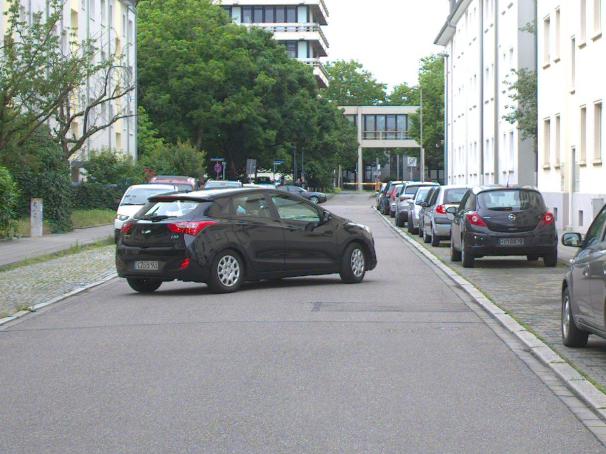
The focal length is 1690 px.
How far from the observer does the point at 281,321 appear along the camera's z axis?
59.5ft

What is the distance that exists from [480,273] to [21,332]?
11.4 metres

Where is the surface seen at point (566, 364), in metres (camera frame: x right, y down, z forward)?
(2.18, 1.14, 13.98)

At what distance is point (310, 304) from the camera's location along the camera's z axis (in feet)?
68.2

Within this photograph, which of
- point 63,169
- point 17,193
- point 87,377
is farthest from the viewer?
point 63,169

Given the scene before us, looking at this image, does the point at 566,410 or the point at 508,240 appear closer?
the point at 566,410

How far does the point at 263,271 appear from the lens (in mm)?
23454

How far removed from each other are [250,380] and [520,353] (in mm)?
3216

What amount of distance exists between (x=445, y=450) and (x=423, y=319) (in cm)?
875

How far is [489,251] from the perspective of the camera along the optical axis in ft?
97.3

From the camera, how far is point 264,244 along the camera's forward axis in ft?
76.0

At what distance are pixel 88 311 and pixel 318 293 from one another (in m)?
3.37

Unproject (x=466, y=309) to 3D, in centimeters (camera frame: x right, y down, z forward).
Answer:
(193, 97, 1992)

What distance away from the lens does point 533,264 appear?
30920 mm

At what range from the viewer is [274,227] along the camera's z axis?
23358 millimetres

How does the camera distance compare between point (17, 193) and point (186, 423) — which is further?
point (17, 193)

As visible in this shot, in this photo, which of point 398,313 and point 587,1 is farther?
point 587,1

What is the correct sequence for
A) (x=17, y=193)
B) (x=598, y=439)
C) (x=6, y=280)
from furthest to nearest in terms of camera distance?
(x=17, y=193) → (x=6, y=280) → (x=598, y=439)

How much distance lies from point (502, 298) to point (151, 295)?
488 centimetres

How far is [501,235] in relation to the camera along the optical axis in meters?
29.5

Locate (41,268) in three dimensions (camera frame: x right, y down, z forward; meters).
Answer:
(-4.64, 0.73, 30.17)

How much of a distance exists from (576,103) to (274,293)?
2712 cm

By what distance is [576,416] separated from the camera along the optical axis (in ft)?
36.4
